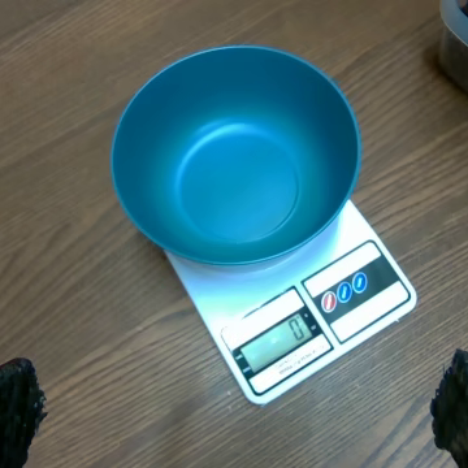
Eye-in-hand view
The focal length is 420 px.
Question: Is the fingertip distance to the white scale @ (291, 310) shorter than 0.11 m?
Answer: no

Question: Is the fingertip distance to the blue bowl @ (237, 144) shorter than 0.6 m?
Answer: yes

